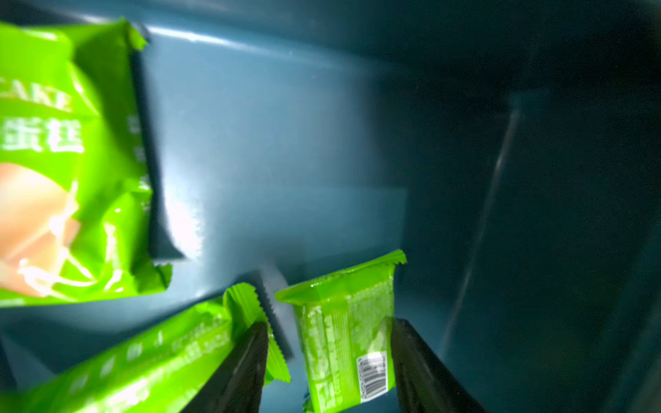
| sideways move to the bright green cookie packet at pixel (150,373) | left: 6cm |
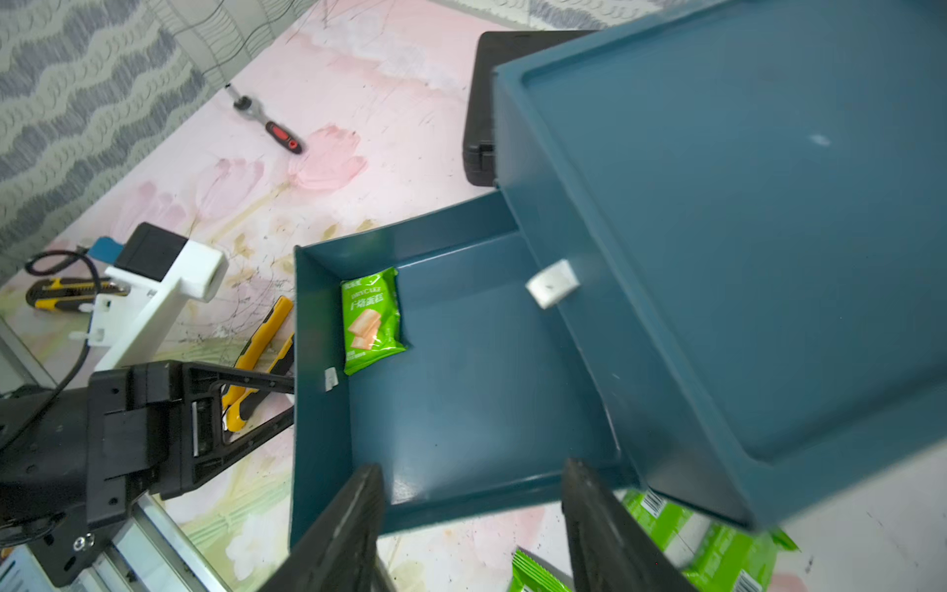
| sideways move to the black case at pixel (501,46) | right: 4cm |
